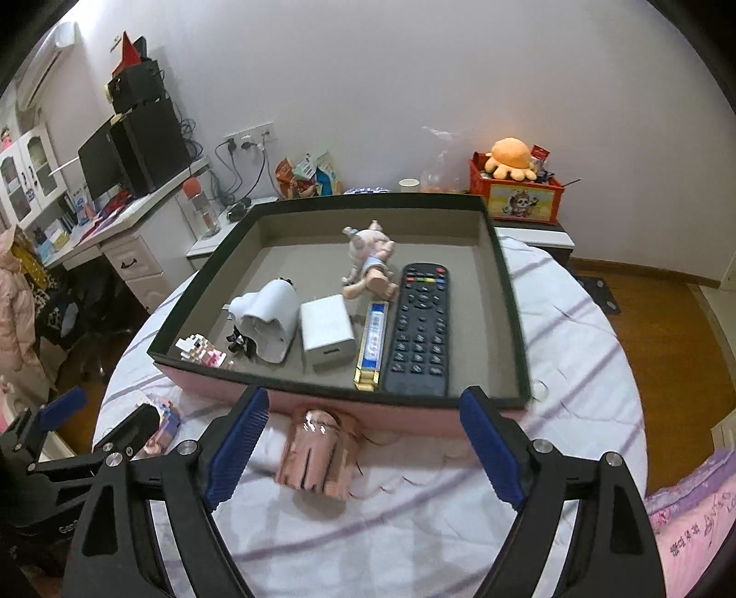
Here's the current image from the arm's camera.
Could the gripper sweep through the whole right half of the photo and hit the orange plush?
yes

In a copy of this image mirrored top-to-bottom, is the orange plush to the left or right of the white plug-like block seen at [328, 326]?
right

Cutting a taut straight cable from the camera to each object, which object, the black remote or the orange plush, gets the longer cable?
the orange plush

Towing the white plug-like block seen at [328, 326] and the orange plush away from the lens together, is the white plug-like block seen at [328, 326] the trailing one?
yes

